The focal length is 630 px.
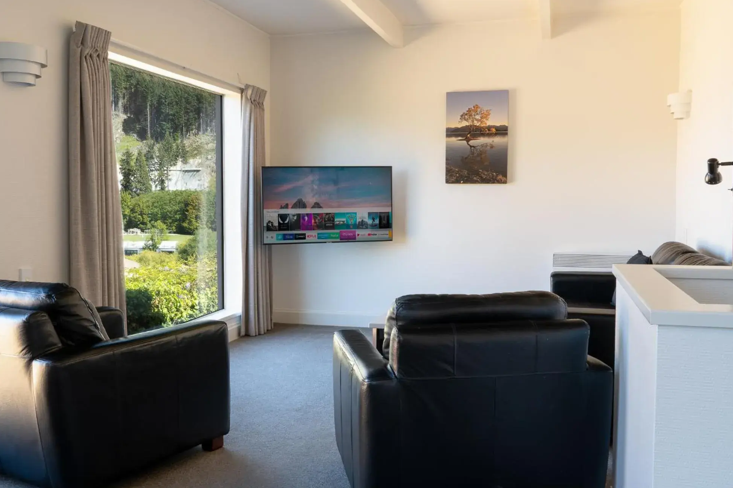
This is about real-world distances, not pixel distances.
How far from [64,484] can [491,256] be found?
165 inches

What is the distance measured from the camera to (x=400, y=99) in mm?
5941

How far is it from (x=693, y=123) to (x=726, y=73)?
3.40 feet

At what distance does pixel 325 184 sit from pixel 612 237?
2589 millimetres

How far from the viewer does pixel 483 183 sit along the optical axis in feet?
19.0

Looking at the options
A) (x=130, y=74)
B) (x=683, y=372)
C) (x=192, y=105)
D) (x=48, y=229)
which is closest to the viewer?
(x=683, y=372)

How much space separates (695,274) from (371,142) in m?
4.05

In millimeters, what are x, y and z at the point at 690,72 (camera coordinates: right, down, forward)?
(2489, -1323, 4861)

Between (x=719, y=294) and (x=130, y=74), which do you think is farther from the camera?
(x=130, y=74)

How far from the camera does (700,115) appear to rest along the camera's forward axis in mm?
4465

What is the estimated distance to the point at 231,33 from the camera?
5.48 meters

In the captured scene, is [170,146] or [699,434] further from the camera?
[170,146]

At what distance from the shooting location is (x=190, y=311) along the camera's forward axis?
5.33m

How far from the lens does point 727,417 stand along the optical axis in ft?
4.59

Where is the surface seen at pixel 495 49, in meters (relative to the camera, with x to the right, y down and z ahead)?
(1.17, -1.76, 5.70)

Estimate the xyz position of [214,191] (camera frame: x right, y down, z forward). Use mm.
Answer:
(-1374, -474, 5681)

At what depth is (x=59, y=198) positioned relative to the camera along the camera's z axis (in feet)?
11.8

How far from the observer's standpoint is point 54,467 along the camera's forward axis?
244 centimetres

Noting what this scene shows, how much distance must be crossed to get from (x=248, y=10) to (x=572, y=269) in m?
3.58

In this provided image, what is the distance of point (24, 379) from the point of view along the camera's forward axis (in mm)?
2459

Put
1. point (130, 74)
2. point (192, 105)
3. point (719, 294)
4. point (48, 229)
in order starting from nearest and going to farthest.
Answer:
point (719, 294) < point (48, 229) < point (130, 74) < point (192, 105)

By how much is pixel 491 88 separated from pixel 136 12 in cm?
309

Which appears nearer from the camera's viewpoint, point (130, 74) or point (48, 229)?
point (48, 229)
